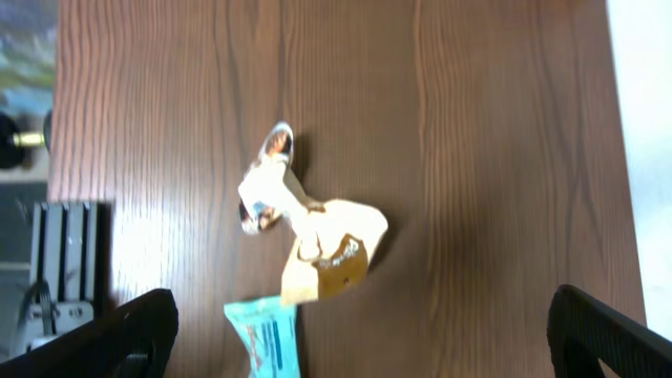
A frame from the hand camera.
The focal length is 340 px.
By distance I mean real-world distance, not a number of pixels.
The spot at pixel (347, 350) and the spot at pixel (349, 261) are 0.129 m apart.
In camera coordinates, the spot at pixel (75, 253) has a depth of 0.368 m.
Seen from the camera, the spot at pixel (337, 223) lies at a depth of 0.377 m.
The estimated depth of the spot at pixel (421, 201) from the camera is 0.469 m.
